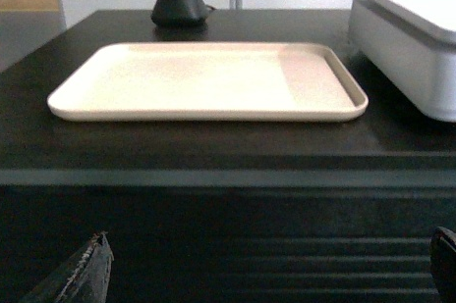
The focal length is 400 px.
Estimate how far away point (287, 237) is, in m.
0.355
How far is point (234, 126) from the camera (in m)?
0.365
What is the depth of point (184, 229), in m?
0.352
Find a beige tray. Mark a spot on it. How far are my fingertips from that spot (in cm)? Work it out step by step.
Where the fingertips would meet: pixel (268, 246), depth ≈ 10.0 cm
Beige tray: pixel (131, 81), depth ≈ 46.7 cm
Ahead = object depth - fingertip depth = 46.7 - 10.0 = 36.7 cm
Right of the fingertips ≈ -13.0 cm
Down from the fingertips ≈ -11.2 cm
Straight-line distance = sqrt(ahead^2 + right^2 + down^2) = sqrt(36.7^2 + (-13.0)^2 + (-11.2)^2) = 40.5 cm
